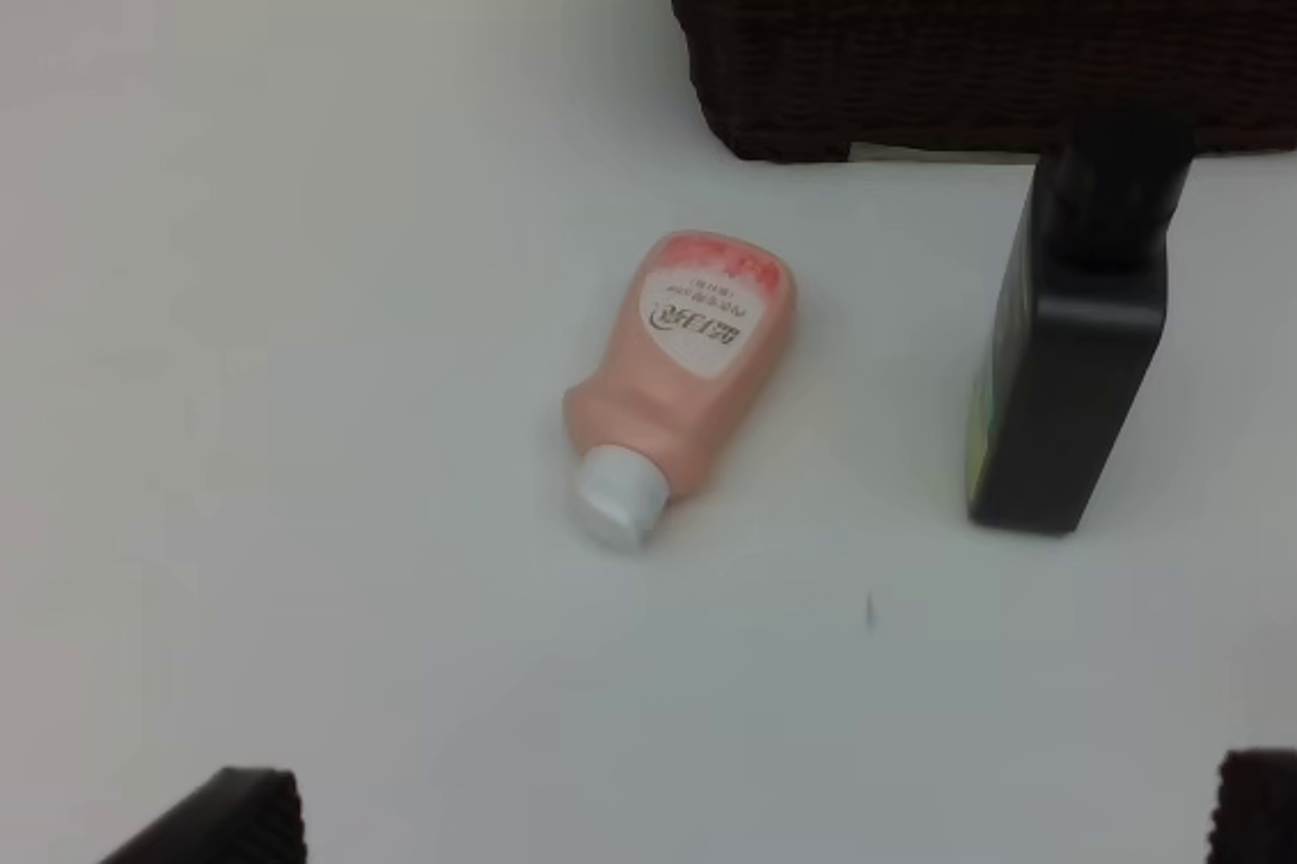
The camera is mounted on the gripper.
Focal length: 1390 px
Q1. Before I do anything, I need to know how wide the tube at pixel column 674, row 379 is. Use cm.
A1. Maybe 4.9 centimetres.

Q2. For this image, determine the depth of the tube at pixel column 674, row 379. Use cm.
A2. It's roughly 42.7 centimetres from the lens.

